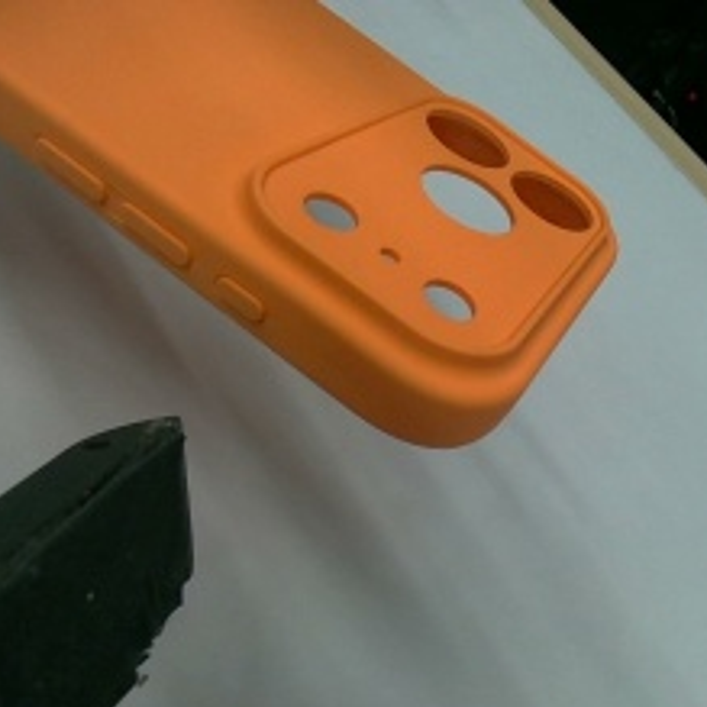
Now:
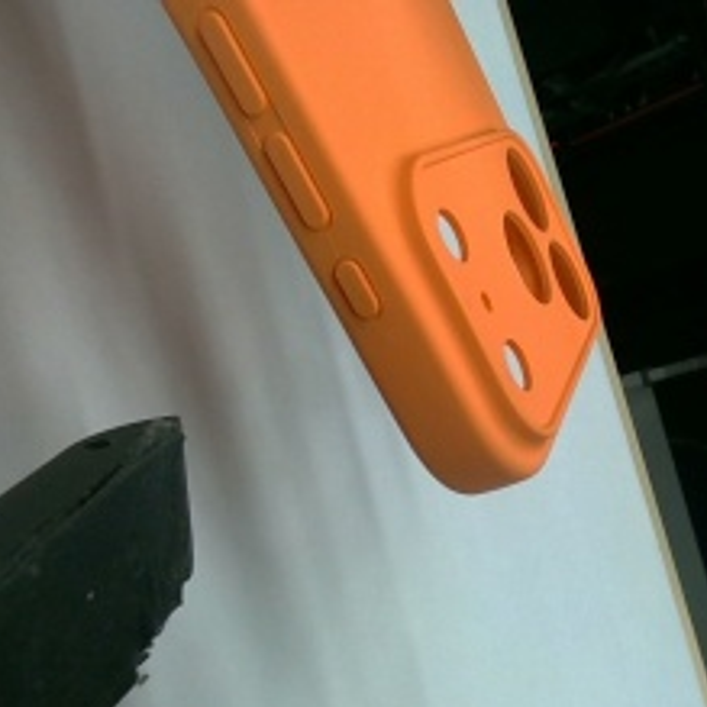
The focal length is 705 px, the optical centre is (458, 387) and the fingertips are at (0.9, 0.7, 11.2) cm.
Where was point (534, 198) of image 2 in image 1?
[483, 143]
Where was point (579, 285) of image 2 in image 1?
[575, 200]
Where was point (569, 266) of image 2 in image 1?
[553, 186]
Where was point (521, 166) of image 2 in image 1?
[458, 121]
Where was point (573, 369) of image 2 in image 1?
[562, 282]
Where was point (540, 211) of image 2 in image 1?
[497, 151]
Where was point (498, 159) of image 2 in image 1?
[412, 126]
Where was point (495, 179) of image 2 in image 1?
[407, 144]
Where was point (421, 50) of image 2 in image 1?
[290, 72]
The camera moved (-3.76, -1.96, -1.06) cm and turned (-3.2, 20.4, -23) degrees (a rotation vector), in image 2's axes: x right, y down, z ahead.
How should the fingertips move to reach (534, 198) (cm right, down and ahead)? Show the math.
Same point in image 1: (483, 143)
Lens distortion: small
With the camera's turn undone = (483, 143) rotated by (3.2, -20.4, 23) degrees = (338, 71)
Disparity in x = 338 − 534 = -196 px
Pixels from centre = 338 − 458 = -120 px
Depth = (focal length × move right − pixels from centre × move ahead) ÷ disparity = (705 × (-3.76) − (-120) × (-1.06)) ÷ (-196) = (-2650.8 − 127.2) ÷ (-196) = -2778 ÷ (-196) = 14.2 cm
Right of the camera = (x − centre x) × depth ÷ focal length = (534 − 458) × 14.2 ÷ 705 = 1.5 cm
Down from the camera = (y − centre y) × depth ÷ focal length = (198 − 387) × 14.2 ÷ 705 = -3.8 cm
Offset = (right, down, depth) − fingertips = (1.5, -3.8, 14.2) − (0.9, 0.7, 11.2) = (0.6, -4.5, 3.0) cm
Would closing now pinch that exact spot? no
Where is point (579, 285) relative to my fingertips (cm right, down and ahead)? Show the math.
Same point in image 1: (575, 200)
Lens distortion: small
With the camera's turn undone = (575, 200) rotated by (3.2, -20.4, 23) degrees = (401, 172)
Disparity in x = 401 − 579 = -178 px
Pixels from centre = 401 − 458 = -57 px
Depth = (focal length × move right − pixels from centre × move ahead) ÷ disparity = (705 × (-3.76) − (-57) × (-1.06)) ÷ (-178) = (-2650.8 − 60.42) ÷ (-178) = -2711.22 ÷ (-178) = 15.2 cm
Right of the camera = (x − centre x) × depth ÷ focal length = (579 − 458) × 15.2 ÷ 705 = 2.6 cm
Down from the camera = (y − centre y) × depth ÷ focal length = (285 − 387) × 15.2 ÷ 705 = -2.2 cm
Offset = (right, down, depth) − fingertips = (2.6, -2.2, 15.2) − (0.9, 0.7, 11.2) = (1.7, -2.9, 4.0) cm
Would closing now pinch that exact spot? no
